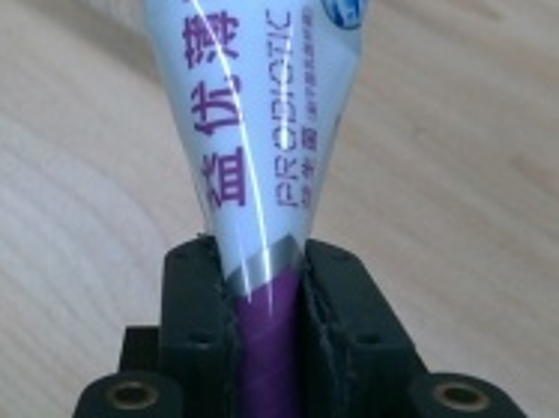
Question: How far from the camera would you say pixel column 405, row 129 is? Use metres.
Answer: 0.253

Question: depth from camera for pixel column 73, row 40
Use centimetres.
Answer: 25.9

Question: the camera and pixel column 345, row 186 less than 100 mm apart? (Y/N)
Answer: N

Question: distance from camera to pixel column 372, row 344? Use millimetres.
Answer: 78

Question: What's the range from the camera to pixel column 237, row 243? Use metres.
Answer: 0.089

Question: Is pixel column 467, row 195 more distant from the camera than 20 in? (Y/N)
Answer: N

